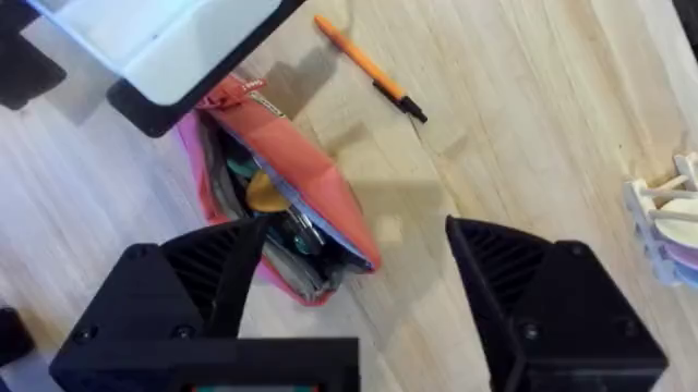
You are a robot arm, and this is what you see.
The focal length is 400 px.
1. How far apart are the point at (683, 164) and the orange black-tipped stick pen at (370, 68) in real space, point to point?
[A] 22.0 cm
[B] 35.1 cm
[B]
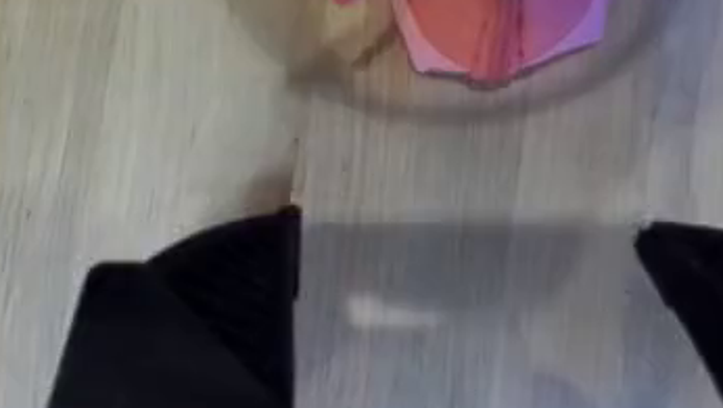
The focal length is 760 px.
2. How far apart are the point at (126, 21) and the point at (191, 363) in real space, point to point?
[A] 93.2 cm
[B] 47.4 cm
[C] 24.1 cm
[C]
